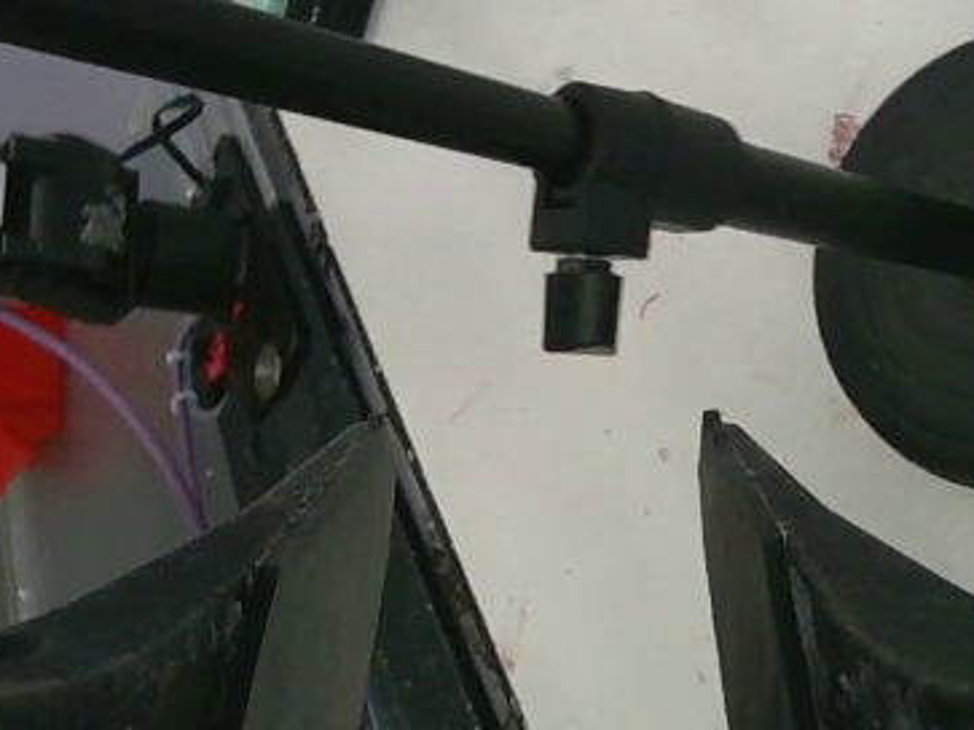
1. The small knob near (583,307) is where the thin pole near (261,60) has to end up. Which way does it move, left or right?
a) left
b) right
b)
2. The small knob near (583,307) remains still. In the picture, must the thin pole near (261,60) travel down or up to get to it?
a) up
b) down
b)
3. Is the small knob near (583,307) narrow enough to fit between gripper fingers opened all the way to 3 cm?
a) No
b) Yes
b)
